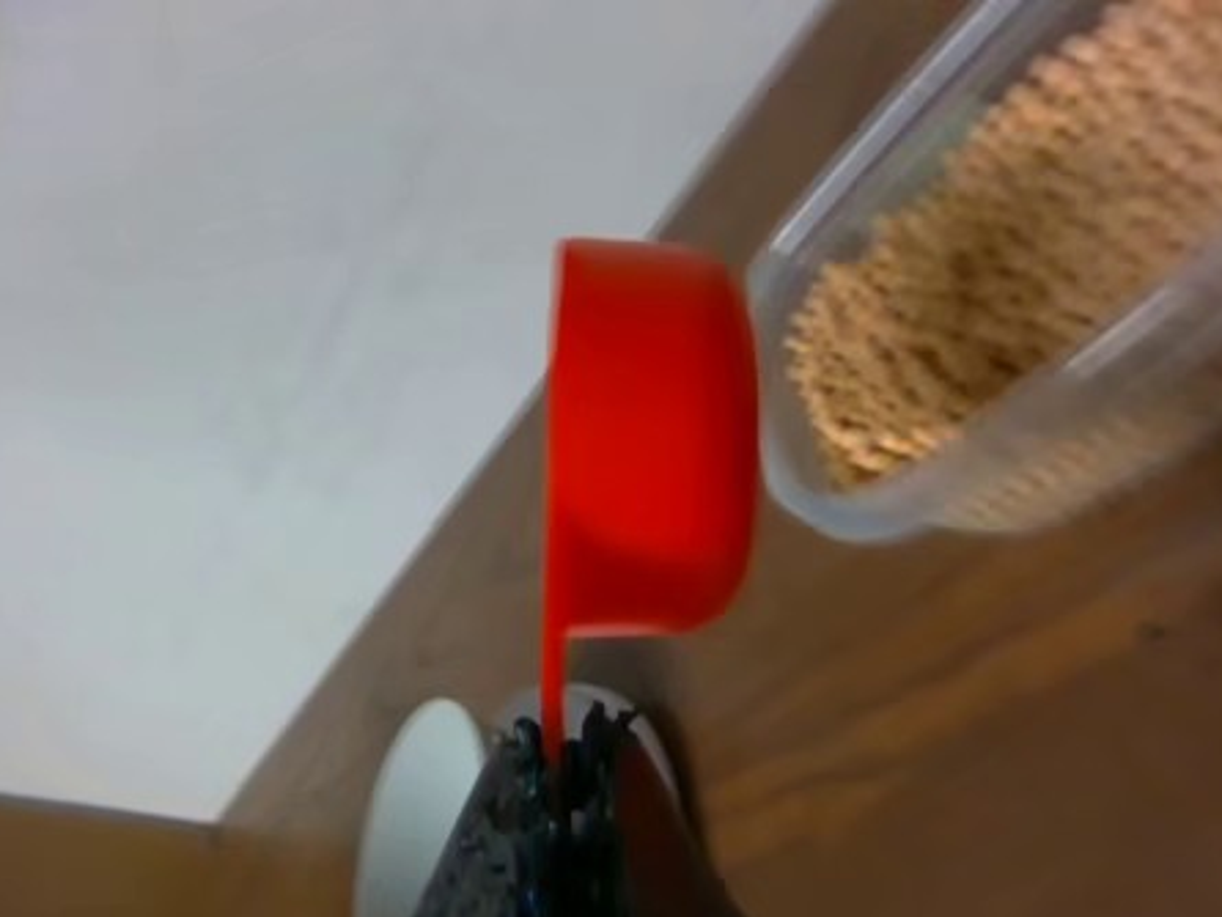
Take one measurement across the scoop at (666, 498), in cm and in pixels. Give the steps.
Actual size ≈ 2.4 cm
Edge pixels: (548, 496), (754, 500)
Size in the image = √((754 - 548)² + (500 - 496)²) = 206 px
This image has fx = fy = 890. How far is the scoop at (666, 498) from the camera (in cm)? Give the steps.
Distance = focal length · actual size / size in the image = 890 · 2.4 / 206 = 10.4 cm
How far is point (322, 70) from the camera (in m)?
0.446
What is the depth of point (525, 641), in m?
0.511
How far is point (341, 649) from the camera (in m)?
0.828
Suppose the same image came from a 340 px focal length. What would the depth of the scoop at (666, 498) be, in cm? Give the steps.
Distance = focal length · actual size / size in the image = 340 · 2.4 / 206 = 4.0 cm
